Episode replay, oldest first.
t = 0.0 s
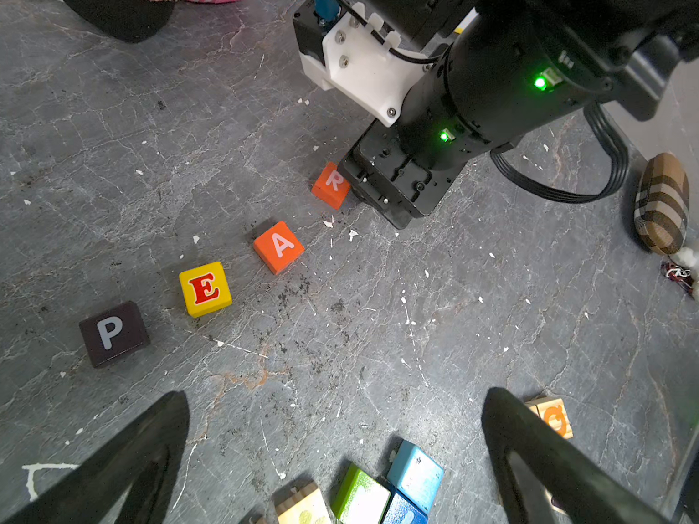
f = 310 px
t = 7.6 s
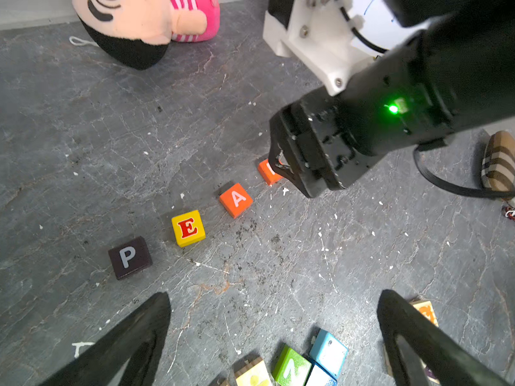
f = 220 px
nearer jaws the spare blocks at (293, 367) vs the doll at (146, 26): The spare blocks.
